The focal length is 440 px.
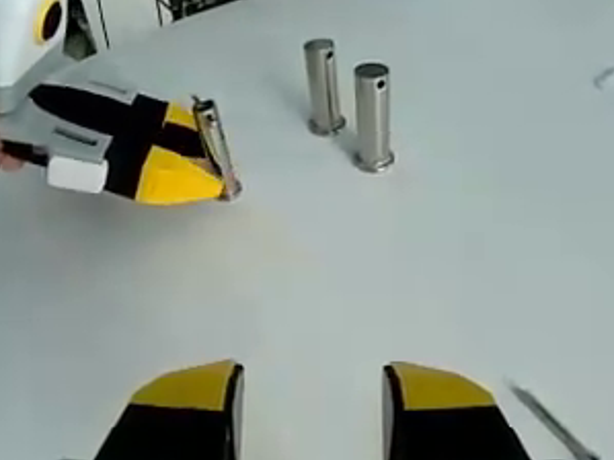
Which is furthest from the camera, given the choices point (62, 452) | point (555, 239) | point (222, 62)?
point (222, 62)

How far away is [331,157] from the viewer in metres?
0.280

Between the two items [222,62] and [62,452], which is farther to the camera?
[222,62]

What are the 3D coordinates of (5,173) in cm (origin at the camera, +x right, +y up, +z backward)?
(-26.5, 4.2, -31.4)

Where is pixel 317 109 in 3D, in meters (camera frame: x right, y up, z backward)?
(0.007, 0.081, -0.285)

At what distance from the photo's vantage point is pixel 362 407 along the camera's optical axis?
0.168m

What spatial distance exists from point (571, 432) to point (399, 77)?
0.296 metres

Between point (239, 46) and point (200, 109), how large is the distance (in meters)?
0.245

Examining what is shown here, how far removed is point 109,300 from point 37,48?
0.464 feet

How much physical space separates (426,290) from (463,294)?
0.060 feet

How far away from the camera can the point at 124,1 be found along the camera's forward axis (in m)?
1.666

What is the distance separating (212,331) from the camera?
20.0 cm

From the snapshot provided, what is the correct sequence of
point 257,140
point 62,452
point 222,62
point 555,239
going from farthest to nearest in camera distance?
point 222,62 → point 257,140 → point 555,239 → point 62,452

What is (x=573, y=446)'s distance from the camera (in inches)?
5.46

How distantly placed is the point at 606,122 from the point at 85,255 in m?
0.386

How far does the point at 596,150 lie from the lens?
0.256 meters

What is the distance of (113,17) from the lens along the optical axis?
5.581ft

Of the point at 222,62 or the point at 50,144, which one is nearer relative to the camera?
the point at 50,144

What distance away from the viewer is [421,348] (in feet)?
0.603

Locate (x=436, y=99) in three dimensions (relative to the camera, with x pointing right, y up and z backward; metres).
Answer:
(0.101, 0.099, -0.316)

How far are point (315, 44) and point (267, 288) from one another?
15.4 cm

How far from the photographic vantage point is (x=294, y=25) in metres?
0.448

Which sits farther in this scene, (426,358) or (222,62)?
(222,62)
